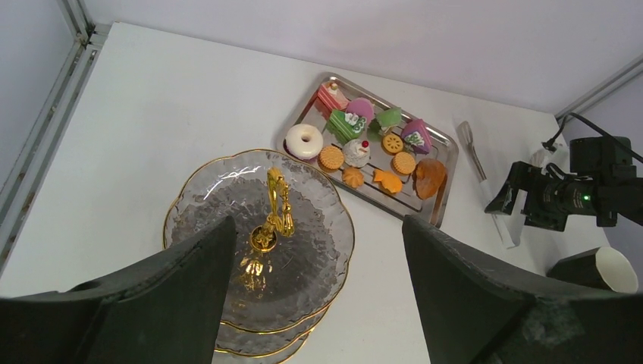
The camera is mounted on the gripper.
1. how far away is the spot at (85, 144) from the camera in this shot
(in millimeters)
515
2. the depth at the spot at (88, 29) in millimeters?
632
3. depth of the spot at (434, 196)
(in millimeters)
656
4. How far back from the lens is the spot at (239, 296) in millimeters?
257
5. Please identify which of the spot at (540, 70) and the spot at (241, 126) is nearest the camera.
spot at (241, 126)
6. the depth at the spot at (424, 214) in millimeters?
630
7. How far off is the spot at (434, 196) from the spot at (88, 29) in millimeters?
760
